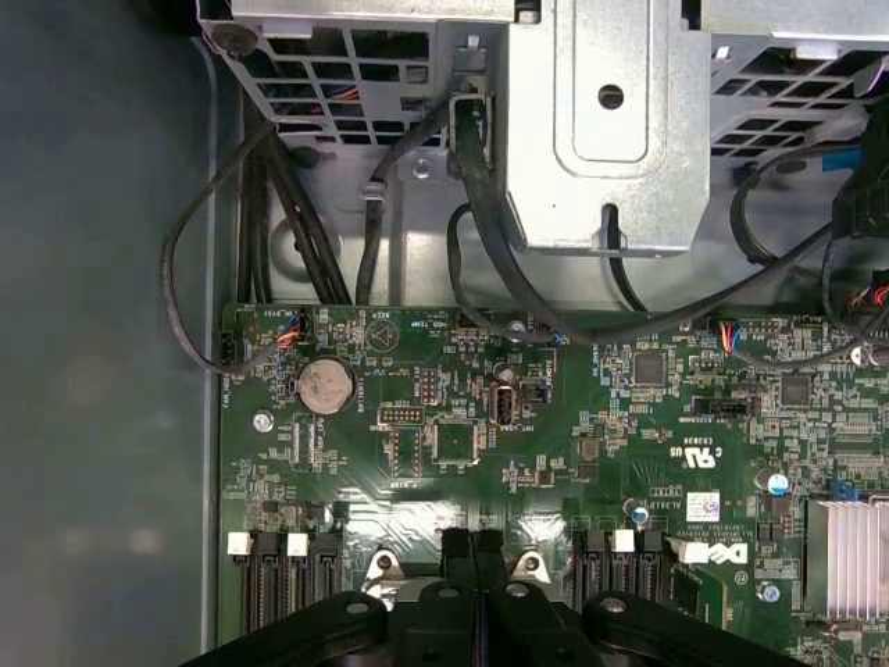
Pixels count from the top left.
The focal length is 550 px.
The round coin battery seen at x=327, y=384 — how wide is it in reality?
Answer: To grasp the round coin battery seen at x=327, y=384, the gripper must open about 0.8 inches.
Guess how far the round coin battery seen at x=327, y=384 is from the lens.
Answer: The estimated depth of the round coin battery seen at x=327, y=384 from the camera is 7.9 inches.
depth from camera for the grey metal drive cage seen at x=611, y=113
Answer: Seen from the camera, the grey metal drive cage seen at x=611, y=113 lies at a depth of 5.0 inches.
